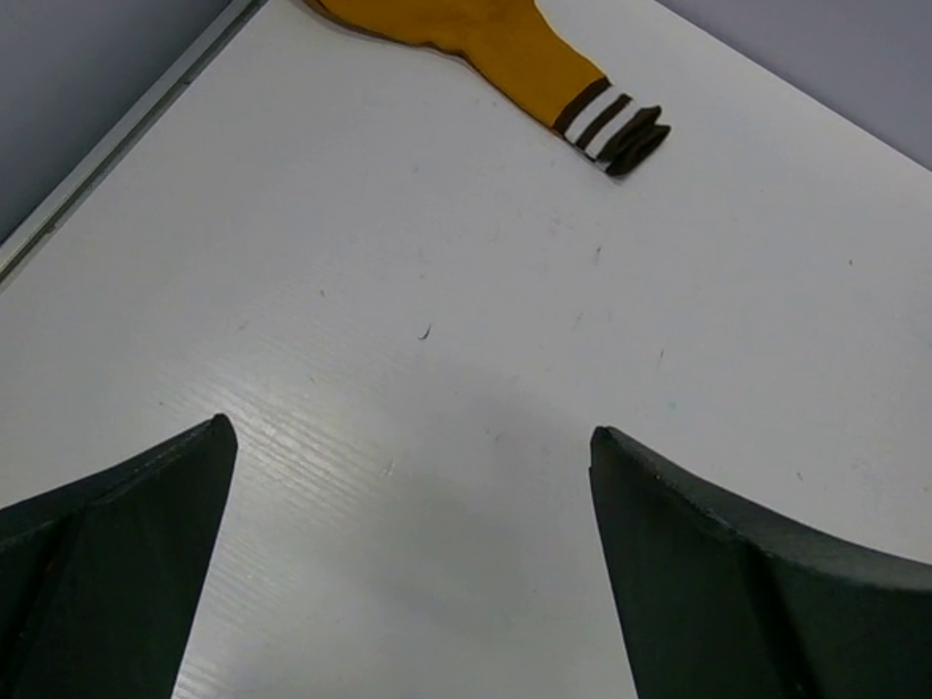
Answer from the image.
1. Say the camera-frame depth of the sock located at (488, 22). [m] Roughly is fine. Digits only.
0.48
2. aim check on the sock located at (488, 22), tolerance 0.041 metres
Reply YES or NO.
NO.
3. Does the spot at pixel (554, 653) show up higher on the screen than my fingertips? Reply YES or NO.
NO.
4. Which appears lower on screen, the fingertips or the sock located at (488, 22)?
The fingertips.
